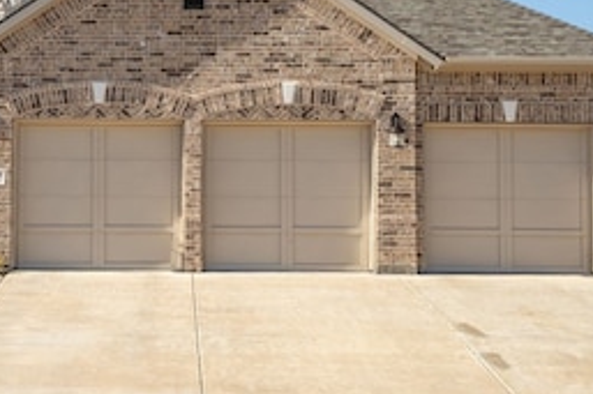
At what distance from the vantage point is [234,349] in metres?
12.7

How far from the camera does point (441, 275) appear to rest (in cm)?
1725

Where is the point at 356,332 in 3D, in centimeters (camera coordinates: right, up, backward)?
(70, -165, -1366)

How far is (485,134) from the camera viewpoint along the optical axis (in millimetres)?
17701

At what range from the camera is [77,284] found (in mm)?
15595

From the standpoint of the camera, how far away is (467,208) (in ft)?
57.9

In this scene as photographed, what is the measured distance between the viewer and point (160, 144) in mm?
16763

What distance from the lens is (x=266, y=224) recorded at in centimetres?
1697

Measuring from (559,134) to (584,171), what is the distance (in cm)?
69

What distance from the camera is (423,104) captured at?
1727 cm

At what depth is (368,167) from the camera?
17.2 metres

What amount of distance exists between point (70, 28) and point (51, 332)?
549 centimetres

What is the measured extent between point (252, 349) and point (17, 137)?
591 cm

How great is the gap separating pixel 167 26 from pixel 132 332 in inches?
217

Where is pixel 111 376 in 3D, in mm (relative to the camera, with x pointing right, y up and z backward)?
(-1943, -1897, -11436)

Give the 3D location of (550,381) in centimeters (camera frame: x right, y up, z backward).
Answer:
(264, -193, -1218)

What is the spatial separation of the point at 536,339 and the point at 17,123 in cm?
808

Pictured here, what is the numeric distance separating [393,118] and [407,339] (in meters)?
4.52
